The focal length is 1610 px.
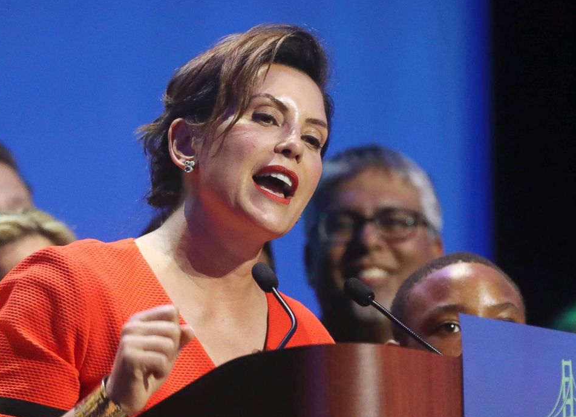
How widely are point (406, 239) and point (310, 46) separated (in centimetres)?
291

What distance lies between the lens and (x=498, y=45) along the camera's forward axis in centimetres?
773

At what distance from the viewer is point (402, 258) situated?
266 inches

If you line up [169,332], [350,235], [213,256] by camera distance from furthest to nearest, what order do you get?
1. [350,235]
2. [213,256]
3. [169,332]

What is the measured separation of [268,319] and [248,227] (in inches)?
13.9

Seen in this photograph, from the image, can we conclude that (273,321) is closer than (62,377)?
No

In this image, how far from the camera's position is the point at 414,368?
7.57 feet

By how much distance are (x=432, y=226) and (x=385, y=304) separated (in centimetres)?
52

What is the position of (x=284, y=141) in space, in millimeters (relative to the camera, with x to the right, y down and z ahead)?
(-7, -148, 3586)

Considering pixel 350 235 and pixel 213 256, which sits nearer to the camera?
pixel 213 256

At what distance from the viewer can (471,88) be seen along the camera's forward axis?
7396 mm

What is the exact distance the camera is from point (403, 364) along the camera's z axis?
2299 mm

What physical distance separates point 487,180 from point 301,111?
392 centimetres

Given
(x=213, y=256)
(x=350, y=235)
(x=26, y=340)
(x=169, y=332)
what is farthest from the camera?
(x=350, y=235)

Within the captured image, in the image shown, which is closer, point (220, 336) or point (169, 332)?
point (169, 332)

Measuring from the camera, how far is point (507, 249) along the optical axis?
769cm

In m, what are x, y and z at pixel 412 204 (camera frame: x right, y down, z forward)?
(0.53, -0.02, 6.92)

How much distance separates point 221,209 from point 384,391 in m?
1.35

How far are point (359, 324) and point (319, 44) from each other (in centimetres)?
280

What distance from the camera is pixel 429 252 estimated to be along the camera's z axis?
688cm

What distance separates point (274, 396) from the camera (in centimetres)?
222

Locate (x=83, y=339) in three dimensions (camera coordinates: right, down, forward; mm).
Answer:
(-389, 249, 3068)

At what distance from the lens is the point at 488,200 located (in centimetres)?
749
